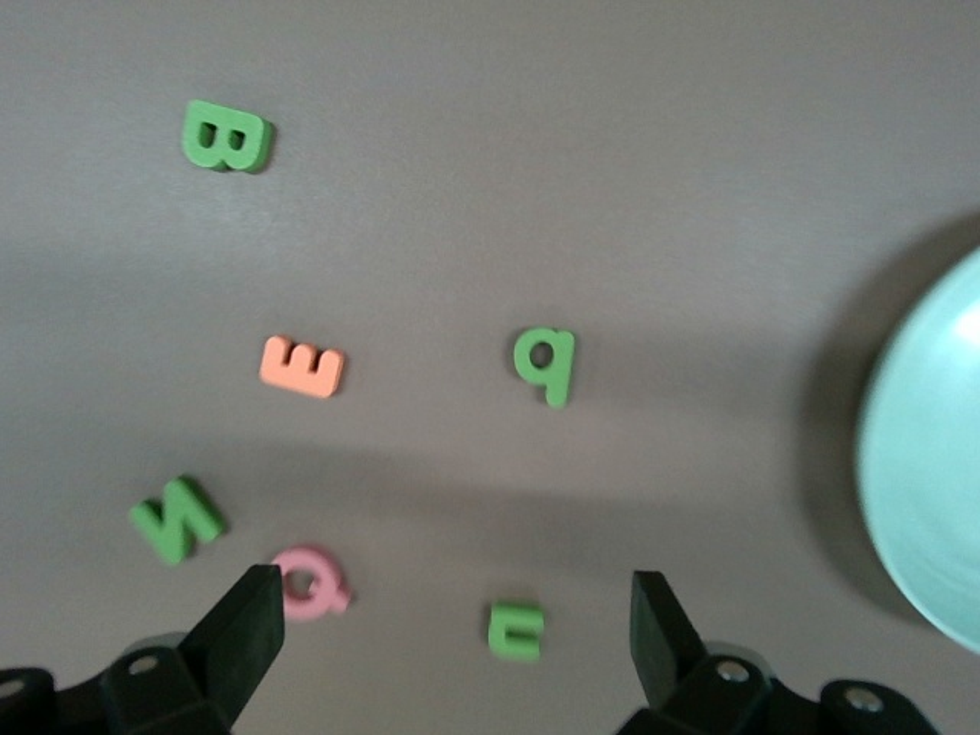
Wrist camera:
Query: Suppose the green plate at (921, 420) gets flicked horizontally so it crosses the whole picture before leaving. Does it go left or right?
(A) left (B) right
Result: A
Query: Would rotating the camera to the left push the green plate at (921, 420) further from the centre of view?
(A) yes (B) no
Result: A
